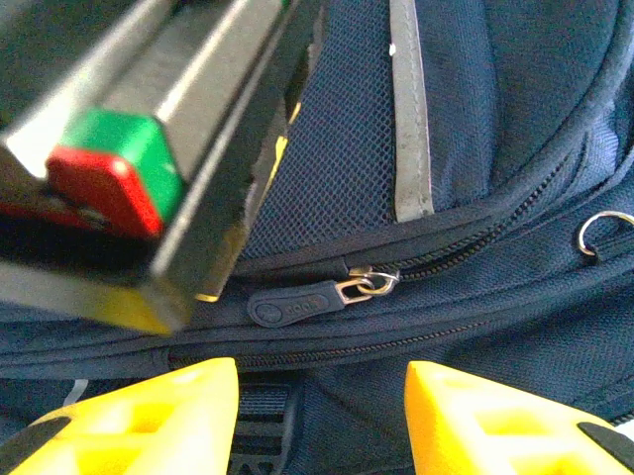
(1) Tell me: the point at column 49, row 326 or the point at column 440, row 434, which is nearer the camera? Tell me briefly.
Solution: The point at column 440, row 434 is the nearer one.
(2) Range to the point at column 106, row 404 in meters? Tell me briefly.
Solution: The depth is 0.068 meters.
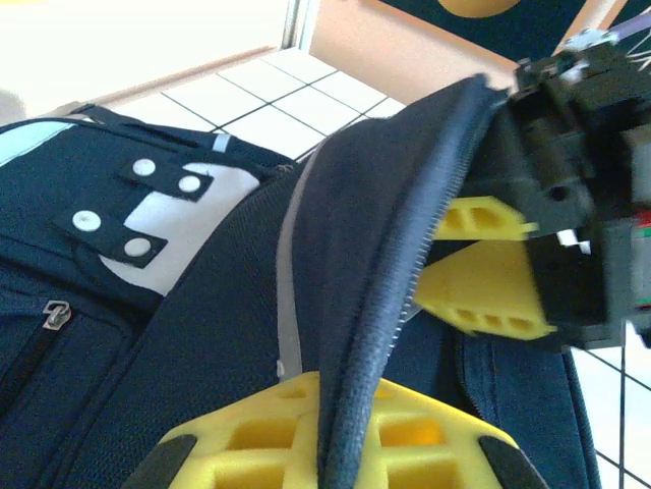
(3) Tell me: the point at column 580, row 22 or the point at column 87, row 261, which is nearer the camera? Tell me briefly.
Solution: The point at column 87, row 261 is the nearer one.
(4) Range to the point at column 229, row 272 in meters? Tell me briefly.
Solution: The depth is 0.200 meters.
